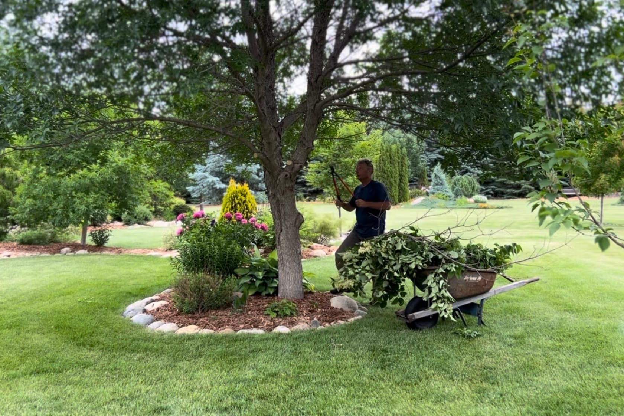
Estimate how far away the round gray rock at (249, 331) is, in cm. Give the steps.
Edge pixels: (236, 331), (264, 331)
Real span ≈ 26.4 cm
Apparent span = 264 - 236 = 28 px
Focal length ≈ 430 px
Depth = focal length * real span / apparent span = 430 * 26.4 / 28 = 405.4 cm
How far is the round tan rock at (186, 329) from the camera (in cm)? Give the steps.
Edge pixels: (177, 329), (200, 329)
Real span ≈ 22.3 cm
Apparent span = 200 - 177 = 23 px
Depth = focal length * real span / apparent span = 430 * 22.3 / 23 = 416.9 cm
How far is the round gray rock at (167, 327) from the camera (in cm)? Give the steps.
Edge pixels: (156, 328), (178, 329)
Real span ≈ 22.5 cm
Apparent span = sqrt((178 - 156)^2 + (329 - 328)^2) = 22 px
Depth = focal length * real span / apparent span = 430 * 22.5 / 22 = 439.8 cm
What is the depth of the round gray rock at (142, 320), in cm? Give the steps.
Edge pixels: (132, 316), (153, 322)
Real span ≈ 22.9 cm
Apparent span = sqrt((153 - 132)^2 + (322 - 316)^2) = 22 px
Depth = focal length * real span / apparent span = 430 * 22.9 / 22 = 447.6 cm
